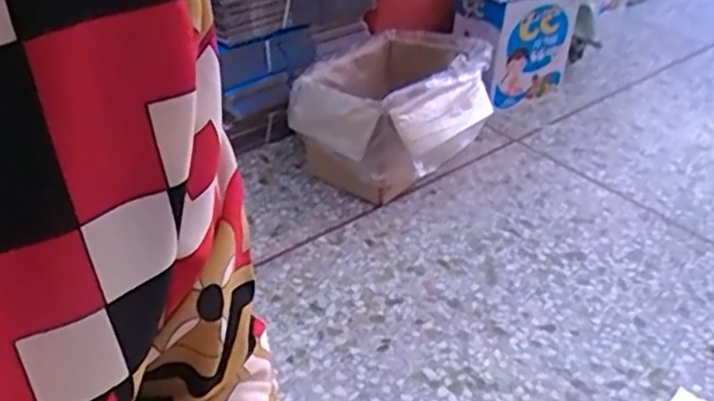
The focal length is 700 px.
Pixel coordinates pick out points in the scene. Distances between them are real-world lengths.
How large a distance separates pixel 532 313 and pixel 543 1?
0.839 metres

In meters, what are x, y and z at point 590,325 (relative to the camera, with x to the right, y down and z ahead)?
(0.485, 0.260, 1.447)

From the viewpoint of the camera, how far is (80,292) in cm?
22.5

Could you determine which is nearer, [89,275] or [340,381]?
[89,275]

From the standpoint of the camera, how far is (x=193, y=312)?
0.300m

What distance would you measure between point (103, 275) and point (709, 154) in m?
2.123

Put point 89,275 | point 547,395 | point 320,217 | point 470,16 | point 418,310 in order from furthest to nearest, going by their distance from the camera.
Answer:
point 470,16
point 320,217
point 418,310
point 547,395
point 89,275

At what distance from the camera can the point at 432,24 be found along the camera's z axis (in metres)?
2.025

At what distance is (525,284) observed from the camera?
156.0 cm

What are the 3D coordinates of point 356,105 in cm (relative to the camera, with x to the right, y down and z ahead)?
(-0.1, -21.8, 160.0)

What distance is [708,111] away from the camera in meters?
2.079

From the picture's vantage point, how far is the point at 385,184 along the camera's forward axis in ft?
5.456

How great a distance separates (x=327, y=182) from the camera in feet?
5.876

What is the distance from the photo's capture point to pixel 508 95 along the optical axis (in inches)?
82.43

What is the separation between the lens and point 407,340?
4.575 ft

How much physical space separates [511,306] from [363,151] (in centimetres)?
48.1

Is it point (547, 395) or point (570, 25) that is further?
point (570, 25)

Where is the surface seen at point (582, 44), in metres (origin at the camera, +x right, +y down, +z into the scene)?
(0.688, -0.476, 2.124)

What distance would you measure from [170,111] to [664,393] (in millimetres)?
1339

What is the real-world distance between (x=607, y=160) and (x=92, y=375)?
185.0cm

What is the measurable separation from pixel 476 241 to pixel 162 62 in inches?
58.84

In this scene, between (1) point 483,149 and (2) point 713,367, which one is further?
(1) point 483,149

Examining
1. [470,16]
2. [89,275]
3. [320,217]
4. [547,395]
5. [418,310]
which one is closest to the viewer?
[89,275]
